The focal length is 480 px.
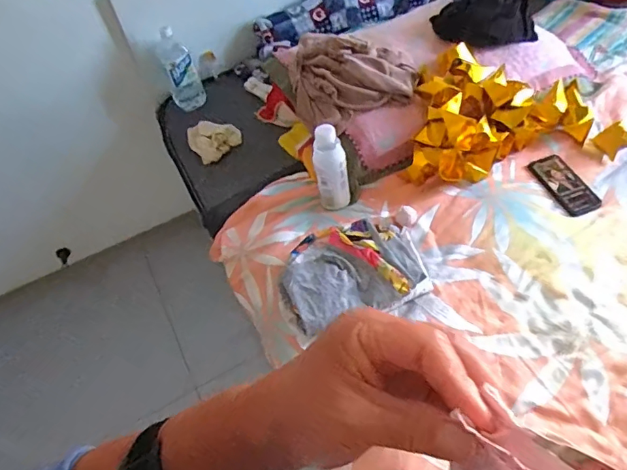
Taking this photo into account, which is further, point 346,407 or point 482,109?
point 482,109

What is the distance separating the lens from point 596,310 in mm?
830

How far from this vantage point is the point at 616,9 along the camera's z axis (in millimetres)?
1277

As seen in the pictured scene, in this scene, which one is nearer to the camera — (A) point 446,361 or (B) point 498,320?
(A) point 446,361

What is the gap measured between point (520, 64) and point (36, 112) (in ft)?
3.451

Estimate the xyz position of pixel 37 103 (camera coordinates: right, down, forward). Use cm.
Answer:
(-56.1, -26.8, 98.5)

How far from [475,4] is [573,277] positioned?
2.150 feet

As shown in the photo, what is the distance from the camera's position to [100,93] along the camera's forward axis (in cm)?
113.4

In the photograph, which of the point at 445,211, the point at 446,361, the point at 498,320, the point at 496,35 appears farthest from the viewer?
the point at 496,35

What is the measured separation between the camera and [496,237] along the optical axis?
93.4 cm

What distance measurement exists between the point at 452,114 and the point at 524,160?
0.209 m

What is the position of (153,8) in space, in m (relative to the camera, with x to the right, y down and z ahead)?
(-0.377, -0.534, 1.140)

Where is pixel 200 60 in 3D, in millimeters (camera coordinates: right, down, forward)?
(-304, -469, 1300)

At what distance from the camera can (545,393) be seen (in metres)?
0.761

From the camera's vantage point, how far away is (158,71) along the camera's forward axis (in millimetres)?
1188

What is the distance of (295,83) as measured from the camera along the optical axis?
41.07 inches

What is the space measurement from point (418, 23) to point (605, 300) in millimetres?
728

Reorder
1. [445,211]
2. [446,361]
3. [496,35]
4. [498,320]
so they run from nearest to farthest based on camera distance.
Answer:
[446,361]
[498,320]
[445,211]
[496,35]

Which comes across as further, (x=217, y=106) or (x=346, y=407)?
(x=217, y=106)

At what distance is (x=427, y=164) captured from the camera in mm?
977

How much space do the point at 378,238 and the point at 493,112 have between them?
410 millimetres

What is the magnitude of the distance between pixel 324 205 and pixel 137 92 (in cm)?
56.3

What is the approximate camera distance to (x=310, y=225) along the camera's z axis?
0.992 metres
